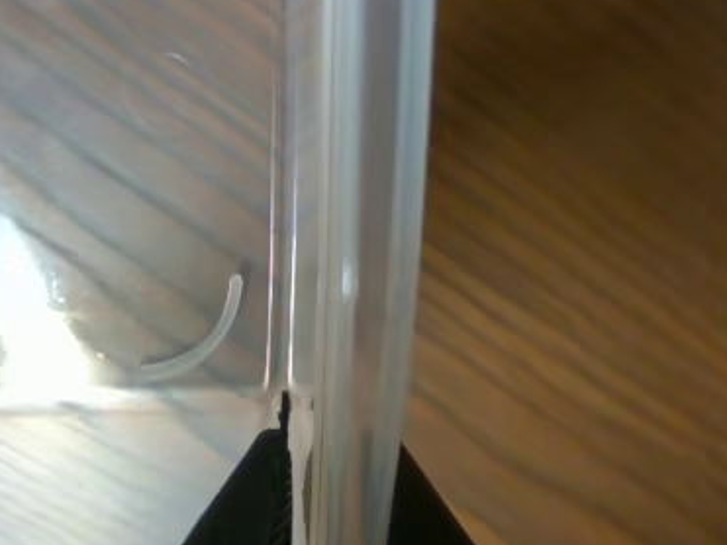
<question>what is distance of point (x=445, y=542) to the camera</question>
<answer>0.067m</answer>
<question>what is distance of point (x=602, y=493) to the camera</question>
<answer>0.190m</answer>
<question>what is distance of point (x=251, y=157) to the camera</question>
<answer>0.153m</answer>
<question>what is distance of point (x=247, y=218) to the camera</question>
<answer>0.157m</answer>
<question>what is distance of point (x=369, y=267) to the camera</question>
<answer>0.165m</answer>
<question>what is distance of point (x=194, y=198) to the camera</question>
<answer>0.154m</answer>
